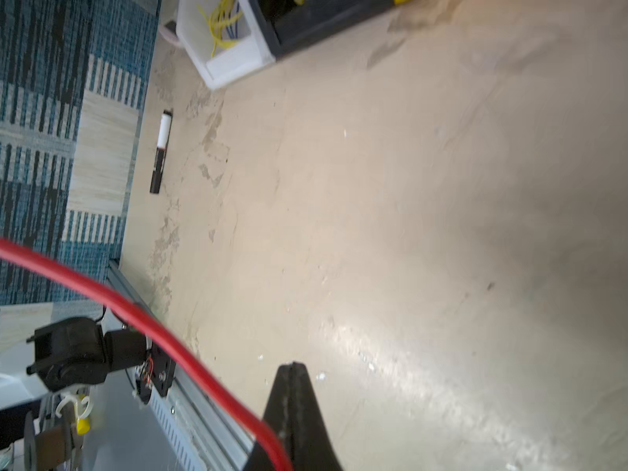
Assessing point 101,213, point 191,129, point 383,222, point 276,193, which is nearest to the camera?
point 383,222

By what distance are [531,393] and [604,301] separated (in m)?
0.057

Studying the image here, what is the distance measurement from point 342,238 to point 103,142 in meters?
0.659

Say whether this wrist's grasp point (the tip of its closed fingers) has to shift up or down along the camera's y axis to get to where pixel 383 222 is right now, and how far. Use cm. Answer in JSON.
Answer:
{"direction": "up", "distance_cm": 5.9}

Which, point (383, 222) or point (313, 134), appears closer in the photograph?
point (383, 222)

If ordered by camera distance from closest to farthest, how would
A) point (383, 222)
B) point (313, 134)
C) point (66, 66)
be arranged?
point (383, 222), point (313, 134), point (66, 66)

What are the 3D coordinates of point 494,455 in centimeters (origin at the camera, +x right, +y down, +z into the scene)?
(10.3, 11.9, 16.4)

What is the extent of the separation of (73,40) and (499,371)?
32.66 inches

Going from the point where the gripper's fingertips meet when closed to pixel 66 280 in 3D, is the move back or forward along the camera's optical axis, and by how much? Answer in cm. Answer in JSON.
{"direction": "back", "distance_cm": 3.9}

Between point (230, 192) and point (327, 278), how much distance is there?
181 millimetres

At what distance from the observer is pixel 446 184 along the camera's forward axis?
0.188 metres

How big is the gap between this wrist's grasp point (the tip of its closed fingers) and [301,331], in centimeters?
16.3

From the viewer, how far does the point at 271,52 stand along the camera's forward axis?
256mm

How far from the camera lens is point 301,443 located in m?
0.062

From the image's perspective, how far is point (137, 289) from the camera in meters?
0.516

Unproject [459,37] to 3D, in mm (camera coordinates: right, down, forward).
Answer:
(98, -127, 189)

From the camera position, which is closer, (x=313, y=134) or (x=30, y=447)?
(x=313, y=134)

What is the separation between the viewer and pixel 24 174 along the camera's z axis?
0.494 metres

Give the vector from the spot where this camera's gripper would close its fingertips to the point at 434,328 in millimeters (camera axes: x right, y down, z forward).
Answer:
(89, 9, 92)

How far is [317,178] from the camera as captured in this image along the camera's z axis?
25.3cm

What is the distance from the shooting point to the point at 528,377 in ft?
0.517

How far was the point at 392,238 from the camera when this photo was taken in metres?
0.207

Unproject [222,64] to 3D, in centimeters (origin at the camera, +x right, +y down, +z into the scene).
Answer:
(-10.7, -18.6, 29.7)

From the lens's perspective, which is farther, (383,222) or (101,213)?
(101,213)

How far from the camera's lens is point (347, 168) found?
0.770ft

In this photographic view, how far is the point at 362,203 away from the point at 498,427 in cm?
15.6

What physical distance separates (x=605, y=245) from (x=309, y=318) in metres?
0.193
